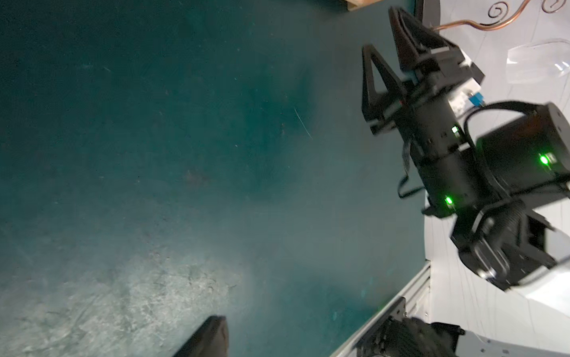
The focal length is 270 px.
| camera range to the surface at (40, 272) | 0.171 m |
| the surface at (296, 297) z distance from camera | 0.326 m |
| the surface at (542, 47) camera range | 0.415 m |
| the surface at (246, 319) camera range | 0.276 m |
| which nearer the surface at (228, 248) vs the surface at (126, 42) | The surface at (126, 42) |
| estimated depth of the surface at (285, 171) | 0.303 m |
